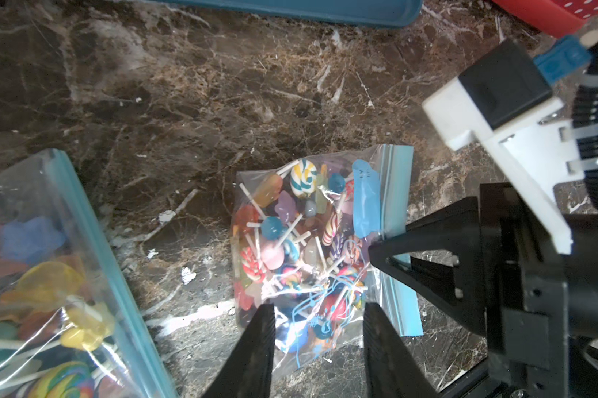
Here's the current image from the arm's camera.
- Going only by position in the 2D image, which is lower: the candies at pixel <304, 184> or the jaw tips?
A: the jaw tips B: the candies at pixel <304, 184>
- A
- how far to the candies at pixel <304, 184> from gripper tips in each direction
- left 9 mm; up 8 mm; forward 87 mm
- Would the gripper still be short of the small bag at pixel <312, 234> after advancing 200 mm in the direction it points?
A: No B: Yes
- A
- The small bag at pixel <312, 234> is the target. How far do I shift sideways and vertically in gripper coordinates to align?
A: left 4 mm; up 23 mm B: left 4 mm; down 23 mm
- B
